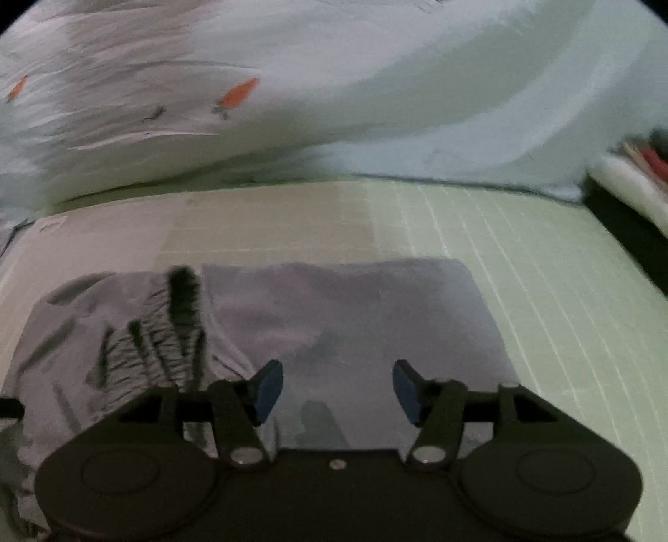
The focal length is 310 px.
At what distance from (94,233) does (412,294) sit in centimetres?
43.7

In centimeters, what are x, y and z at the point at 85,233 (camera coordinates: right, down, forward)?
(-38.3, -8.5, 34.4)

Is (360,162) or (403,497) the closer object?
(403,497)

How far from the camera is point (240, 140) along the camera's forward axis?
0.358m

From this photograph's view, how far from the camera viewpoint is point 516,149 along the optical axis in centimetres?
37.0

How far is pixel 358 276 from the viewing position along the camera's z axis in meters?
0.265

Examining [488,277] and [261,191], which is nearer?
[488,277]

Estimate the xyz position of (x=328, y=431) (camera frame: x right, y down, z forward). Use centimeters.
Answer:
(-0.8, 8.5, 17.2)

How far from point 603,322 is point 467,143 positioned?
295mm

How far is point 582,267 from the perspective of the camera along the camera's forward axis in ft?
0.993

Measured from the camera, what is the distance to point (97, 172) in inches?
13.98

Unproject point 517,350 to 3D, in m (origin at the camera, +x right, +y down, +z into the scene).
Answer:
(0.141, 0.049, 0.219)

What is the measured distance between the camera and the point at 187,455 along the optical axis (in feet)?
0.167

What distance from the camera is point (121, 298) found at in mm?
226

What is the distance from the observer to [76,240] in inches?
13.12

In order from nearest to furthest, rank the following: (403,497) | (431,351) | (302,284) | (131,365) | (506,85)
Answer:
(403,497) < (131,365) < (431,351) < (302,284) < (506,85)

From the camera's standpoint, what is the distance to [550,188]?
1.404ft

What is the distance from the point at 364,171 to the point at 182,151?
261mm

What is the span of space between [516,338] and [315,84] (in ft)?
1.116

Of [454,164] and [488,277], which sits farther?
[454,164]

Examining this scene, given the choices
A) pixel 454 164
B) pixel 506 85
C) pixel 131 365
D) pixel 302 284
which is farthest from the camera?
pixel 454 164

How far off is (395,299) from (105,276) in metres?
0.288

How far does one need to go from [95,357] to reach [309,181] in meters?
0.342
